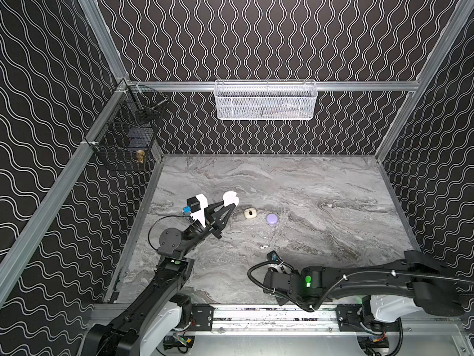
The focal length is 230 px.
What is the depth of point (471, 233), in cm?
70.6
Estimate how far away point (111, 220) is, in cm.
86.9
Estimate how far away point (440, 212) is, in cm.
84.2
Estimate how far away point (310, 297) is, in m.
0.552
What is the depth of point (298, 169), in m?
1.175
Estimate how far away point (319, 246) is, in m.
0.918
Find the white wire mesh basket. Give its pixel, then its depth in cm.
(235, 100), 103.9 cm
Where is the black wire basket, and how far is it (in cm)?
(122, 138), 95.2 cm
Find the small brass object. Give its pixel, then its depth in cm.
(140, 153), 83.1 cm
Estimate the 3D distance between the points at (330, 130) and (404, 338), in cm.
85.8
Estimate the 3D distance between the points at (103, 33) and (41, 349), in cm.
94.6
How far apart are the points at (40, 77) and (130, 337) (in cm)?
63.6
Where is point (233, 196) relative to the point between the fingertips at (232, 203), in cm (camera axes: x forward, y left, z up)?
-0.4, -0.2, 2.3
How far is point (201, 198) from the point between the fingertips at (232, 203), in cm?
11.8
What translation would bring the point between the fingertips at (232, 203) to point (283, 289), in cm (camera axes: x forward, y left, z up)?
-12.5, -14.0, -20.1
